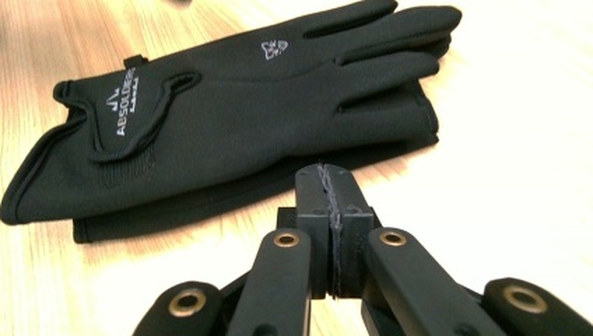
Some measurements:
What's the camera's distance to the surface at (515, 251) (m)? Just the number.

0.129

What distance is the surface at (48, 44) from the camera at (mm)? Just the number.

221

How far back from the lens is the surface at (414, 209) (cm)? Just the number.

14.1

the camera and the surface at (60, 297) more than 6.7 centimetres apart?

Yes.

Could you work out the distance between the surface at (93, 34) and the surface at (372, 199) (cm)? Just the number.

23.4

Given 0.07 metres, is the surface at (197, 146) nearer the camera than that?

No.

